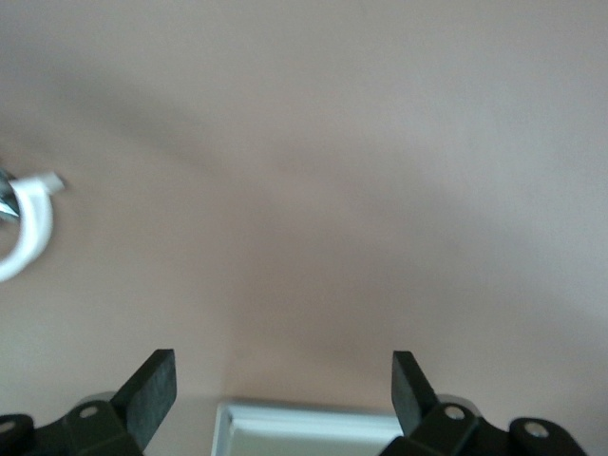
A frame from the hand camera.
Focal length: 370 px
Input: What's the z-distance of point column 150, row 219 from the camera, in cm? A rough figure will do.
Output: ~36 centimeters.
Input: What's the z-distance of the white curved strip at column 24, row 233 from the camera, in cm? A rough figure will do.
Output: ~33 centimeters.
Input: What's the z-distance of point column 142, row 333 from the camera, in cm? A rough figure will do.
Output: ~42 centimeters.
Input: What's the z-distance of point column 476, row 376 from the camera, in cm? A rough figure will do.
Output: ~49 centimeters.
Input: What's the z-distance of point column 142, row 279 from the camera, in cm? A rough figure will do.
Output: ~39 centimeters.
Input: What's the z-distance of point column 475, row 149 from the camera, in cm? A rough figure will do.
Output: ~36 centimeters.
